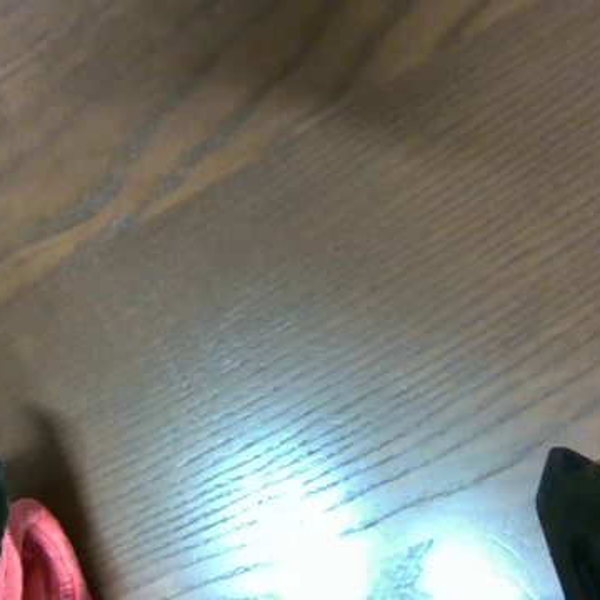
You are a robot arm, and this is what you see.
(1) How far forward must the end effector still travel before its fingertips come level with the red cloth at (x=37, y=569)? (in mm)
Solution: 99
(2) Could you tell me the side and height adjustment to line the gripper up with the red cloth? (in mm)
Solution: left: 106 and down: 144
